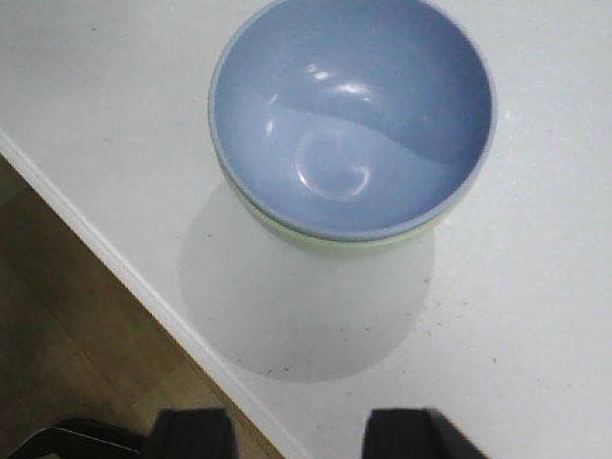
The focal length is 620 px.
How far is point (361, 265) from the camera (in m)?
0.340
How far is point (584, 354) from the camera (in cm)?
31.5
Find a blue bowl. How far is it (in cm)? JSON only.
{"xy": [350, 107], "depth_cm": 35.8}
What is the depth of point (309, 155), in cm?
35.2
